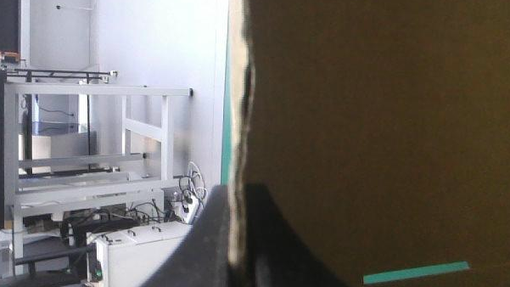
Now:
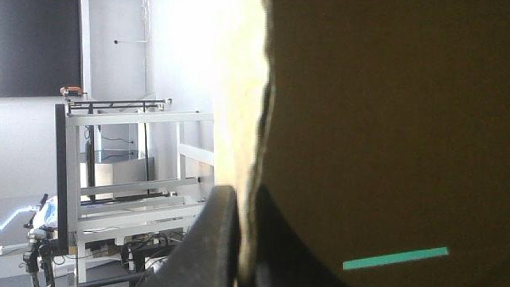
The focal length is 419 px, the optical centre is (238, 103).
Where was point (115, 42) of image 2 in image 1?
[58, 7]
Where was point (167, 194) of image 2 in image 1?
[109, 170]
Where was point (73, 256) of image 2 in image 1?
[9, 231]
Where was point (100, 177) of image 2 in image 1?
[37, 149]
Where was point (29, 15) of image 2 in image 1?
out of view
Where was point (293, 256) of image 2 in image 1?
on the gripper
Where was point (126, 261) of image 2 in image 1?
[66, 237]
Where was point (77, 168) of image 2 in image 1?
[16, 139]
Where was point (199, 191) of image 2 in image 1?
[144, 167]
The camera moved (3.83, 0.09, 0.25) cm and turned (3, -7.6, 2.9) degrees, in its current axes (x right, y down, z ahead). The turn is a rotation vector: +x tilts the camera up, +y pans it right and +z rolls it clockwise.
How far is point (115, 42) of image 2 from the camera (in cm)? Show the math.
In image 1: (58, 7)
Lens distortion: small
With the camera's turn undone = (58, 7) rotated by (-3, 7.6, -2.9) degrees = (118, 41)
Disparity in x = 118 − 115 = 3 px, too small to triangulate
Depth by eye ≈ 462.9 cm
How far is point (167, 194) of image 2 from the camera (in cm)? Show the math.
In image 1: (109, 170)
Lens distortion: small
With the camera's turn undone = (109, 170) rotated by (-3, 7.6, -2.9) degrees = (171, 195)
Disparity in x = 171 − 167 = 4 px, too small to triangulate
Depth by eye ≈ 359.9 cm
